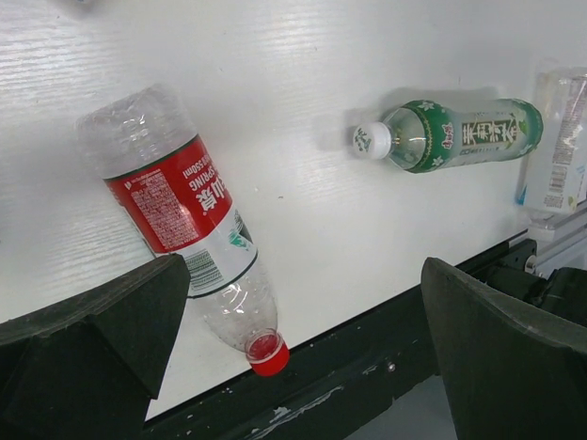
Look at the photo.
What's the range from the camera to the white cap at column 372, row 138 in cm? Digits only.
32.6
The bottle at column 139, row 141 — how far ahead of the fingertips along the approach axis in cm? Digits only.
8.9
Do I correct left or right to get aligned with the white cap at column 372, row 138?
right
